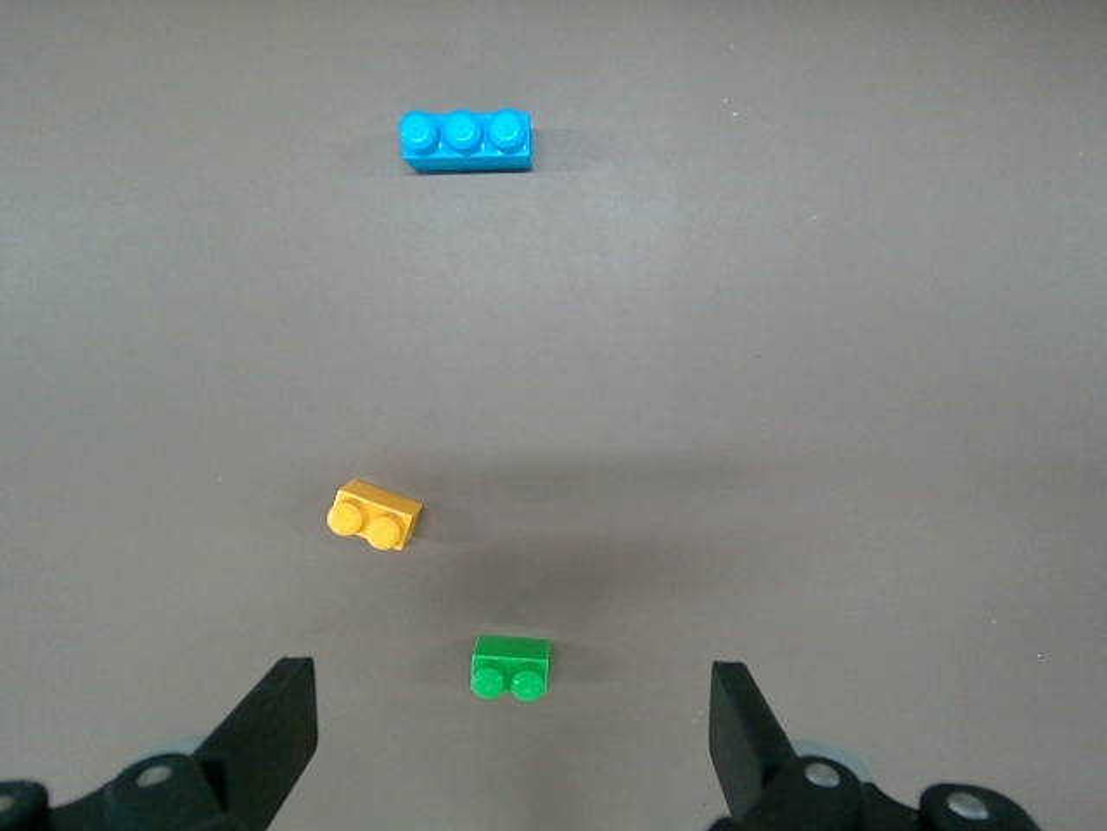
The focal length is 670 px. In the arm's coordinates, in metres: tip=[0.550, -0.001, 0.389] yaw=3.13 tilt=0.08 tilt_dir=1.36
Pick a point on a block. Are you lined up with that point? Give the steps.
Block: at (455, 142)
Going straight down, the gripper lands at: (554, 418)
Error right in the picture: about -0.065 m
Error up in the picture: about 0.207 m
Picture right, in the arm's axes = (cos(yaw), sin(yaw)) = (cos(3.13), sin(3.13)) = (-1.000, 0.012)
Picture up, in the arm's axes = (-sin(yaw), cos(yaw)) = (-0.012, -1.000)
Move = error right * picture right + error up * picture up = -0.065 * (-1.000, 0.012) + 0.207 * (-0.012, -1.000) = (0.063, -0.208) m
New position = tip + move = (0.550, -0.001) + (0.063, -0.208) = (0.613, -0.209) m
Length of the move = sqrt(0.063^2 + (-0.208)^2) = 0.217 m
Lined up (within 0.02 m)? 0.217 >= 0.02, so no
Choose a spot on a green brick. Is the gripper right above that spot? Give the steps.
Green brick: at (512, 665)
Going straight down, the gripper lands at: (554, 418)
Error right in the picture: about -0.036 m
Error up in the picture: about -0.195 m
Picture right, in the arm's axes = (cos(yaw), sin(yaw)) = (cos(3.13), sin(3.13)) = (-1.000, 0.012)
Picture up, in the arm's axes = (-sin(yaw), cos(yaw)) = (-0.012, -1.000)
Move = error right * picture right + error up * picture up = -0.036 * (-1.000, 0.012) + (-0.195) * (-0.012, -1.000) = (0.038, 0.195) m
New position = tip + move = (0.550, -0.001) + (0.038, 0.195) = (0.588, 0.194) m
Length of the move = sqrt(0.038^2 + 0.195^2) = 0.199 m
Lined up (within 0.02 m)? 0.199 >= 0.02, so no
